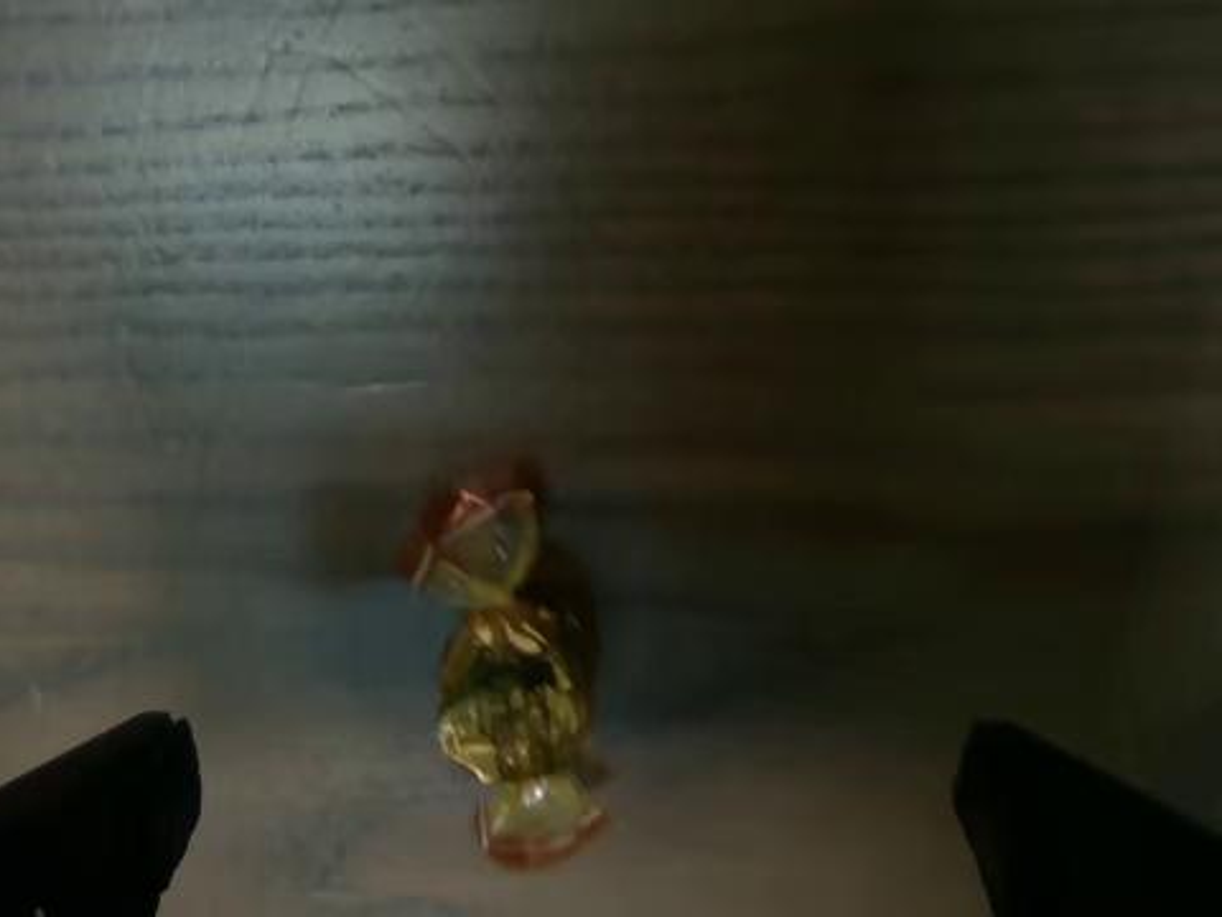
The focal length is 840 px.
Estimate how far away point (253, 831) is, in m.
0.132
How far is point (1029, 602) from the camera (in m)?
0.116
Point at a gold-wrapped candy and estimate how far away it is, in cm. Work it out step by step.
Pixel: (479, 559)
Edges: (441, 684), (595, 651)
Apparent size = √((595 − 441)² + (684 − 651)²) = 157 px
Real size ≈ 2.1 cm
Distance from the camera = focal length × real size / apparent size = 840 × 2.1 / 157 = 11.2 cm
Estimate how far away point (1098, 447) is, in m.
0.108
